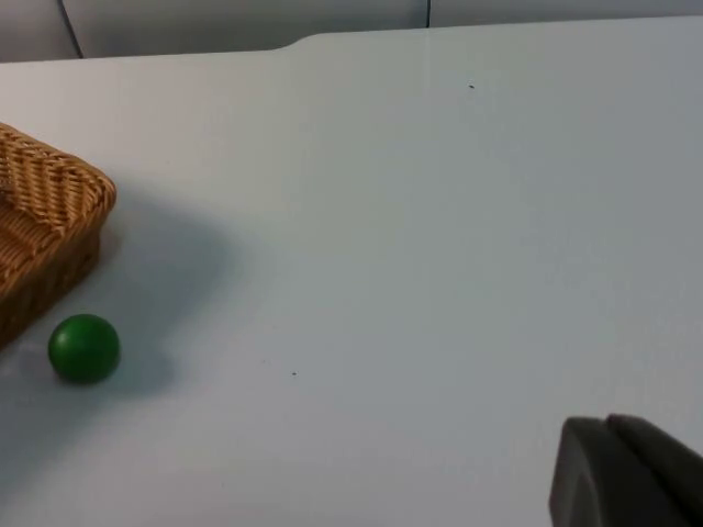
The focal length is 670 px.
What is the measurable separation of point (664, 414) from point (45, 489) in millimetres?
388

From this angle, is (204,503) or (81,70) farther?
(81,70)

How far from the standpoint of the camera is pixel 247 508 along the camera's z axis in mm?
399

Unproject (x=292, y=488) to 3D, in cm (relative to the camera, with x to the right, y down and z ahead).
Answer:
(-3.5, 12.4, 40.6)

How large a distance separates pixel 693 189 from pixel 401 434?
337mm

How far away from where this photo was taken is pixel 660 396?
439mm

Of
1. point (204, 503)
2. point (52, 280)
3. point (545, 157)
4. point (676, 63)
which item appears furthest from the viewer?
point (676, 63)

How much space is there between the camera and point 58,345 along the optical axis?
0.440m

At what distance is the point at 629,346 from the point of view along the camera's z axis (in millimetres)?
465

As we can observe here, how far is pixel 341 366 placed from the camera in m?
0.461

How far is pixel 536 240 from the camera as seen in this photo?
1.743 feet

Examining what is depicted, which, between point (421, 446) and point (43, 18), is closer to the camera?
point (421, 446)

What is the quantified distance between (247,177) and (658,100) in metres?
0.395

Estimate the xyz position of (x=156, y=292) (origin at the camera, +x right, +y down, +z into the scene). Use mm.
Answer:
(-147, 8, 510)

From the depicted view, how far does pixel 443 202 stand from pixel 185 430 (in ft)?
0.913

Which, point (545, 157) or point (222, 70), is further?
point (222, 70)

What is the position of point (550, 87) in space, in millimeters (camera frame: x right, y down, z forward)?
(197, -192, 663)

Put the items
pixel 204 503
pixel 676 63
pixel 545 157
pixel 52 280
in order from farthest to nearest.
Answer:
pixel 676 63 > pixel 545 157 > pixel 52 280 > pixel 204 503

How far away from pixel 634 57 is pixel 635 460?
2.256ft

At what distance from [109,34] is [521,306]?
0.569m

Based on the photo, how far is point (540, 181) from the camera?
1.886ft

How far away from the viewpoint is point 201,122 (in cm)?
64.5

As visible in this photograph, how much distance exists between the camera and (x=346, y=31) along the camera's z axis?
2.543 ft
